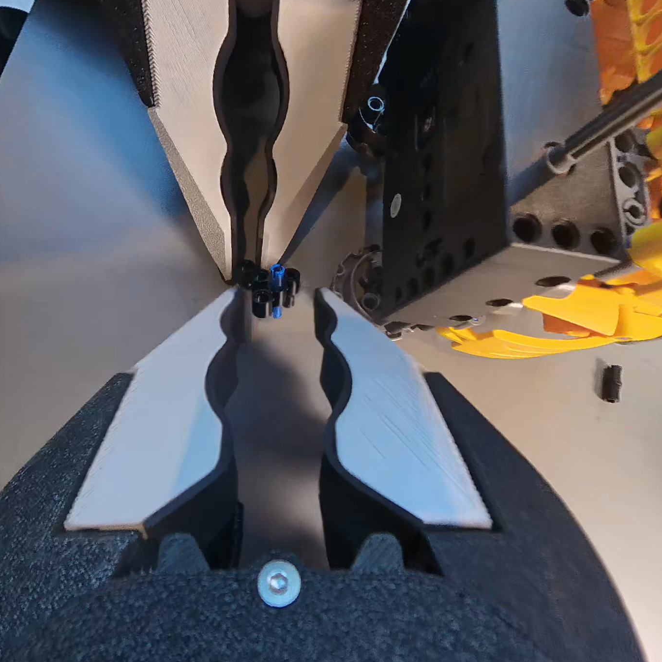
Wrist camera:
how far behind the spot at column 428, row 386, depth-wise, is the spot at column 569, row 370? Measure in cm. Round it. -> 9
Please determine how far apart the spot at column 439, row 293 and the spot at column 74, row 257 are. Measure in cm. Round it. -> 14
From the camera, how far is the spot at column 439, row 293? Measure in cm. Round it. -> 10
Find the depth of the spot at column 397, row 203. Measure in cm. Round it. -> 12
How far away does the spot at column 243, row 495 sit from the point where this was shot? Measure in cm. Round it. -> 14
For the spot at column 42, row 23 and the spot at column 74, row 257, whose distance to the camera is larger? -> spot at column 42, row 23
